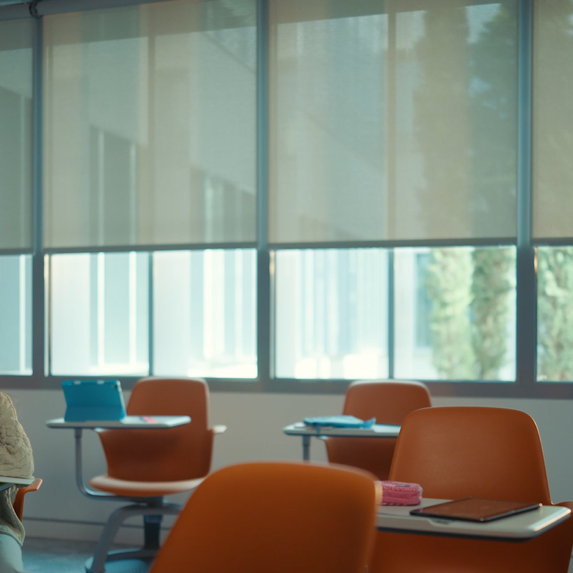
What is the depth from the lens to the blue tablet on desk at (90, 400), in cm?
428.1
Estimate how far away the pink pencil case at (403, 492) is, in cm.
221.3
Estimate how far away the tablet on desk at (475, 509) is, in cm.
207.8
